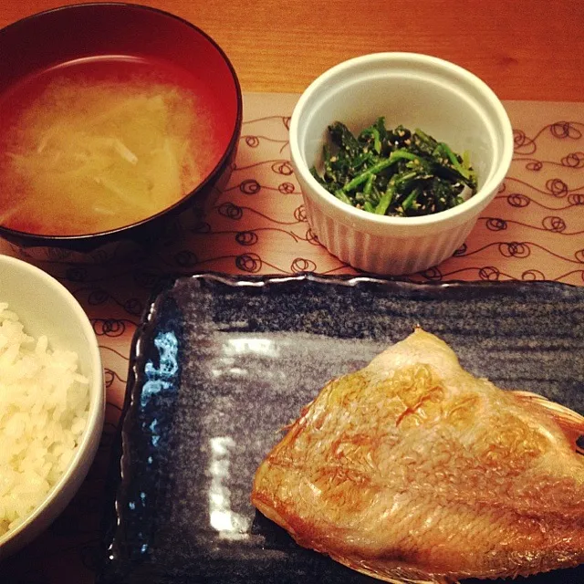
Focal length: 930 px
### How far should the jaws open to grab the white ceramic ramekin at [412, 109], in inches? Round it. Don't use digits.
Three inches

### From the camera, how far is the spinach sesame salad at [394, 172], in inches? Round it. Don't use digits.
Fifteen inches

